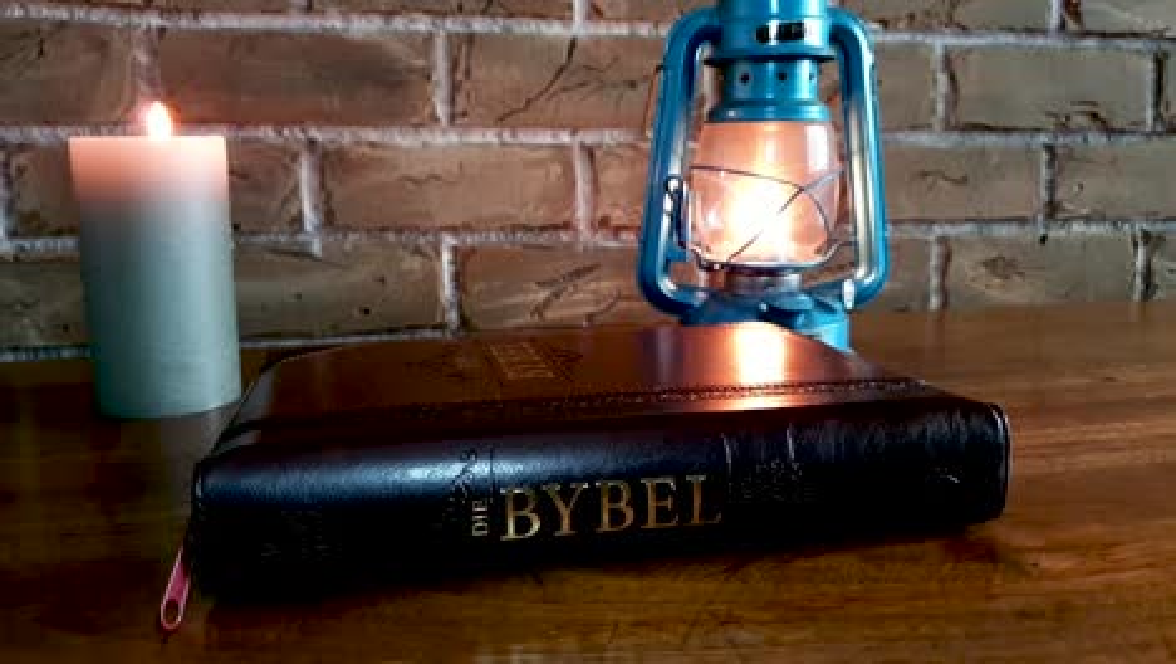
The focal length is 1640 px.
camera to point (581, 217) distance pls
63.6 cm

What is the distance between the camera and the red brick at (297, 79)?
59.8 cm

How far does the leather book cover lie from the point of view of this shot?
37.5 cm

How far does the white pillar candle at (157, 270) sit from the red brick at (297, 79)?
14.4 cm

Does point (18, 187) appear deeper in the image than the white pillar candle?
yes

